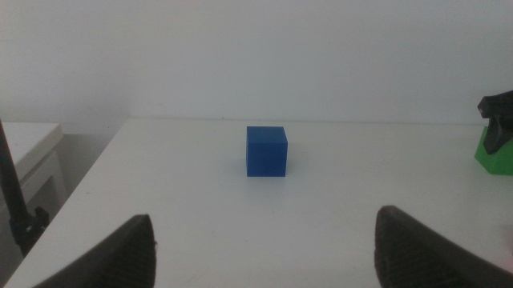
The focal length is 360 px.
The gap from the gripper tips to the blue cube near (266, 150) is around 35 cm.
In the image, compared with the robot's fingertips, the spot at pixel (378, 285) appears lower.
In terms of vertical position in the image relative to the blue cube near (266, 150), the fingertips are further down.
